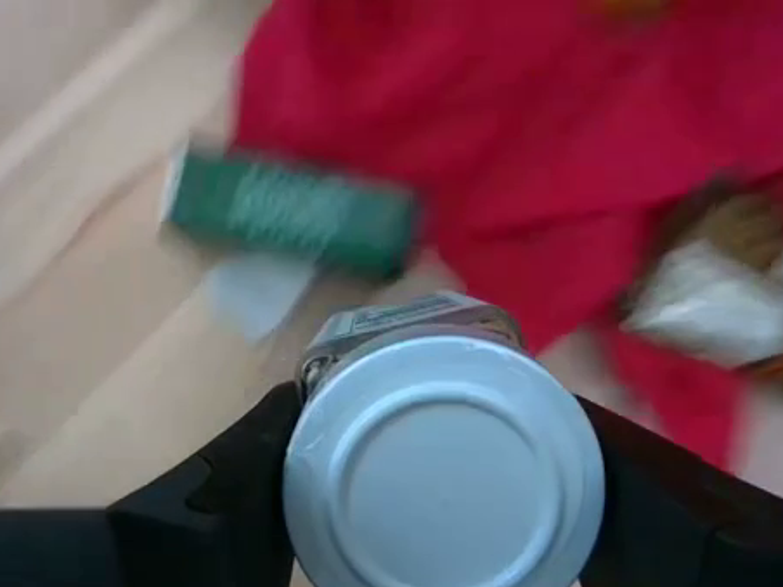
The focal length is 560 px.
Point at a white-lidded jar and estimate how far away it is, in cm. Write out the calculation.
Position in the image: (446, 468)
Opposite edges: (284, 458), (601, 458)
Apparent size = 601 - 284 = 317 px
True size ≈ 4.5 cm
Distance = focal length * true size / apparent size = 560 * 4.5 / 317 = 7.9 cm
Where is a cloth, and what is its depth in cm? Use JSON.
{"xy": [529, 141], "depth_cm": 24.4}
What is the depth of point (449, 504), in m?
0.079
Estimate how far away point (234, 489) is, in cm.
6.7
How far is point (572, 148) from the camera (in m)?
0.247
